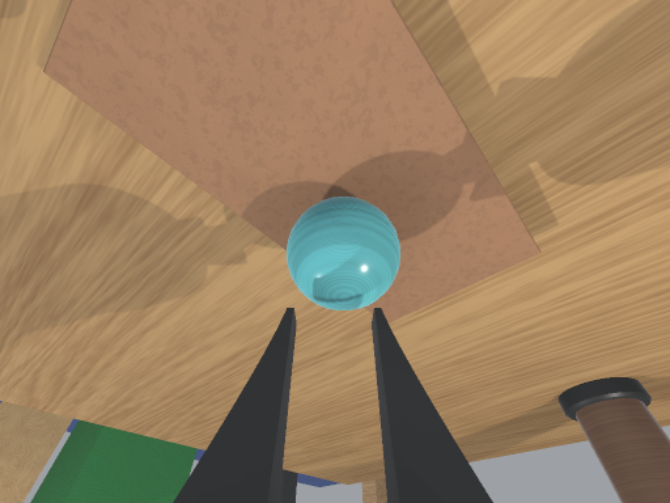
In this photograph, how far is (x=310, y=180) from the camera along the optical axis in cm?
15.5

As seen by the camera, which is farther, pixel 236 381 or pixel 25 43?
pixel 236 381

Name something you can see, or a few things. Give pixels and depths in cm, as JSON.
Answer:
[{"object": "box", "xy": [301, 123], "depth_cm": 13.6}, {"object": "ball", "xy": [343, 253], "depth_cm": 12.3}]

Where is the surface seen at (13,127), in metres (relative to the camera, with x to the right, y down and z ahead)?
(-0.170, -0.065, 0.158)

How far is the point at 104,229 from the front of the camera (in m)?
0.20

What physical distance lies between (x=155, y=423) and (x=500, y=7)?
607 mm

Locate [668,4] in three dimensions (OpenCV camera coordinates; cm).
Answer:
(13.7, -10.2, 12.3)

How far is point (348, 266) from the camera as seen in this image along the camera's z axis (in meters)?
0.12

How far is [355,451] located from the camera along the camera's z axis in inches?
21.91

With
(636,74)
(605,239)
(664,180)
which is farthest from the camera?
(605,239)

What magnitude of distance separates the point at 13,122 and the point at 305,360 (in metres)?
0.29

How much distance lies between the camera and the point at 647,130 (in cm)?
15.7

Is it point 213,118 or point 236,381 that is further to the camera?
point 236,381

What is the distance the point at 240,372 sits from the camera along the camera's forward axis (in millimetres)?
345

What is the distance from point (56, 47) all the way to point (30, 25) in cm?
3.1

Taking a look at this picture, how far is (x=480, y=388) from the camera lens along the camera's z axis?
0.37 metres

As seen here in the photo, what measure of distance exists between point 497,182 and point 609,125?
0.07 m

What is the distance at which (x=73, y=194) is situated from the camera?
0.608 feet
